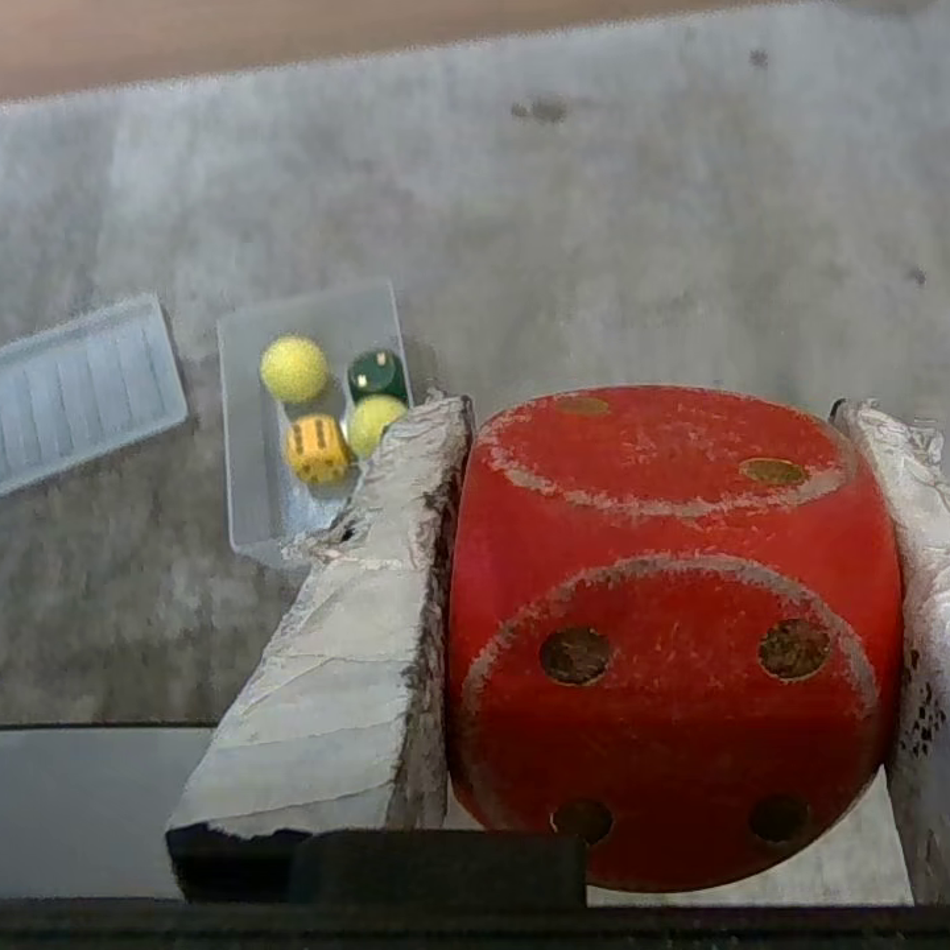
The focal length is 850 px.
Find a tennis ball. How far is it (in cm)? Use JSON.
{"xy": [292, 360], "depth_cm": 84.4}
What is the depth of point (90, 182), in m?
1.061
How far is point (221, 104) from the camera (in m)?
1.116
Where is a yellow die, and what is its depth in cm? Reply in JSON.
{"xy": [316, 450], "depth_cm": 80.3}
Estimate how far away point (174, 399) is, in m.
0.897
